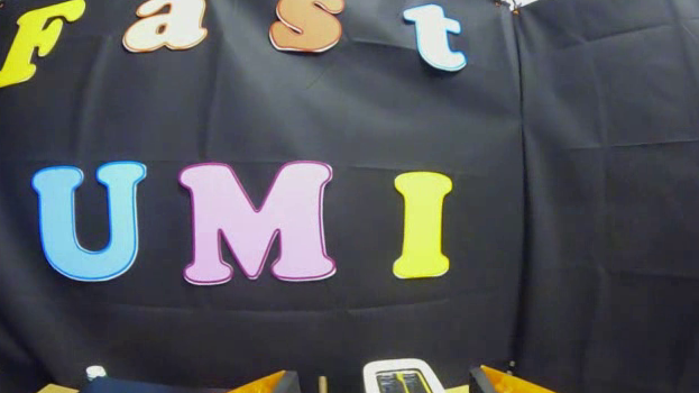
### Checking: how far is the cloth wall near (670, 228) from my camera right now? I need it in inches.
25.4

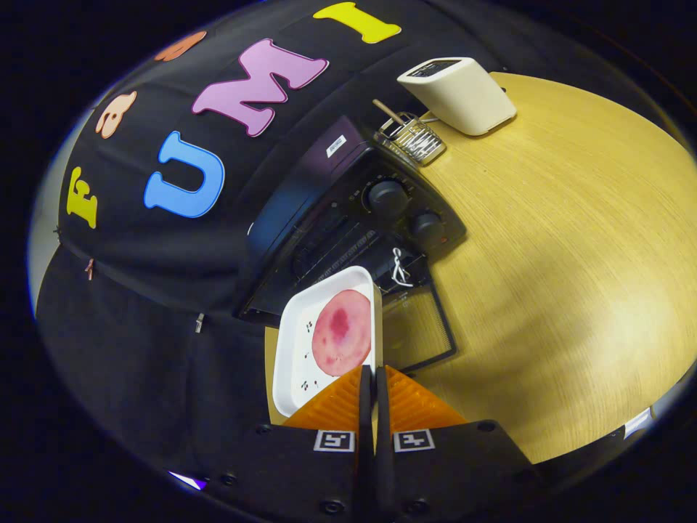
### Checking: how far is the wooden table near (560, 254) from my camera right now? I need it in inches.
7.1

